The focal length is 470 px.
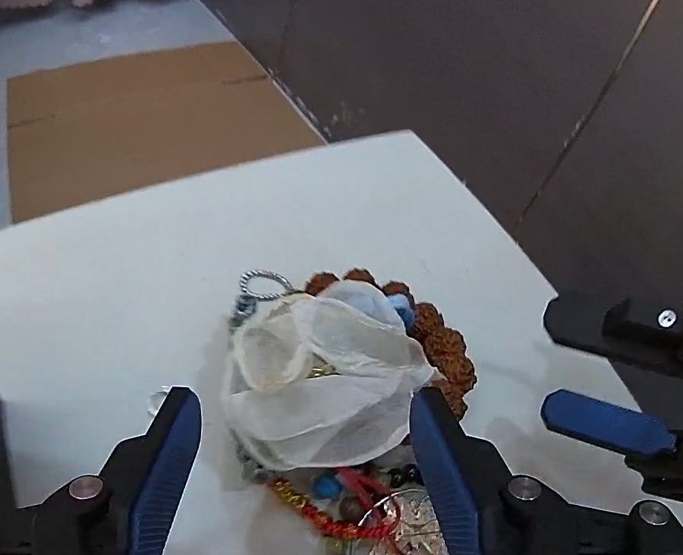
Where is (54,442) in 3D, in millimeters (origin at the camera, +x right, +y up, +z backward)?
(-109, -64, -147)

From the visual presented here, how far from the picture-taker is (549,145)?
588mm

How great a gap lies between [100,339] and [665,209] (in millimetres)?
590

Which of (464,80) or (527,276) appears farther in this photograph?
(464,80)

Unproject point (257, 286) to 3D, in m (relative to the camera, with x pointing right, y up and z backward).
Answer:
(-0.039, -0.004, -0.216)

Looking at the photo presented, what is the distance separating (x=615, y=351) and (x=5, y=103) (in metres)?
1.230

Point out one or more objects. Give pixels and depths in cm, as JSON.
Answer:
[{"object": "jewelry", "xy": [350, 509], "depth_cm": 16.1}]

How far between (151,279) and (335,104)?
85.2cm

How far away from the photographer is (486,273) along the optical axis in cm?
25.8

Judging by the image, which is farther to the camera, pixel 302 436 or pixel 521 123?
pixel 521 123

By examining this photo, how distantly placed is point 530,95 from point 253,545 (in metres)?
0.637

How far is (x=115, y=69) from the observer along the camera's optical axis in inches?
40.32

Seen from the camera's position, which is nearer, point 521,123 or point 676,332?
point 676,332

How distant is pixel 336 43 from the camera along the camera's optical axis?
2.925 ft

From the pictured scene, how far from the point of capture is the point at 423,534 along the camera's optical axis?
0.162 metres

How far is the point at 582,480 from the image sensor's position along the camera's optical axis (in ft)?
0.637

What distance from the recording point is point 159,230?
22.0 centimetres

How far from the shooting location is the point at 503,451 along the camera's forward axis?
0.196 m
